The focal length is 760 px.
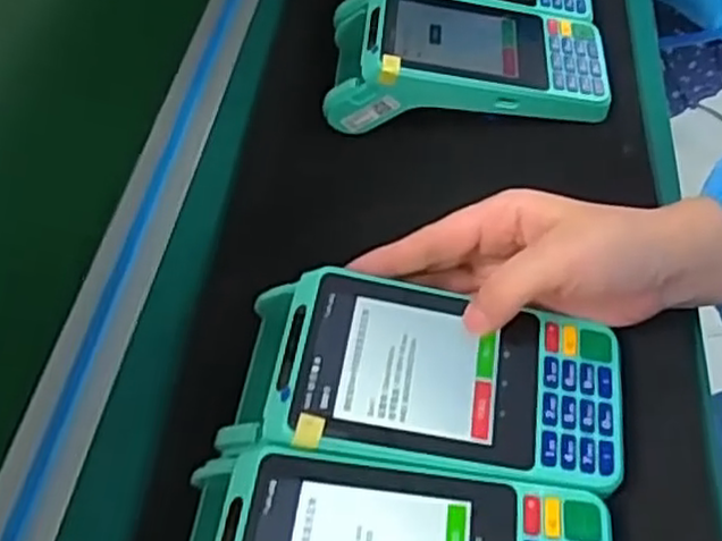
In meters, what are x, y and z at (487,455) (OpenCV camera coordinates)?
(0.054, 0.072, 0.327)

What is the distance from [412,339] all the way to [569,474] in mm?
84

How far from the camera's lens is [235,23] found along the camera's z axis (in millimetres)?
571

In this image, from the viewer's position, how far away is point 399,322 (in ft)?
1.136

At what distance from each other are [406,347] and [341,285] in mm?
40

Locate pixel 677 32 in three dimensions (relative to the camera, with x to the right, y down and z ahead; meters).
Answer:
(0.347, -0.258, 0.766)

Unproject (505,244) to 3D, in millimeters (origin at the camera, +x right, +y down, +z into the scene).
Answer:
(68, -13, 351)

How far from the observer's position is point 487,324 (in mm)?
336

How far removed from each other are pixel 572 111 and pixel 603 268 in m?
0.146

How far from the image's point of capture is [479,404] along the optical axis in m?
0.336

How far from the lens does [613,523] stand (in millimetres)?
333

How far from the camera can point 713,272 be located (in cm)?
33.9

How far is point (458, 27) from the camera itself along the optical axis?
443 millimetres

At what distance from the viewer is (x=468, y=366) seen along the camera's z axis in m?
0.343

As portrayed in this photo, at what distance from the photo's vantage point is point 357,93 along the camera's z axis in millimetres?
440

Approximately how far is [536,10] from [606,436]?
0.266 meters

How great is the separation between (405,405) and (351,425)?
23 mm

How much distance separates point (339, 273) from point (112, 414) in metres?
0.203
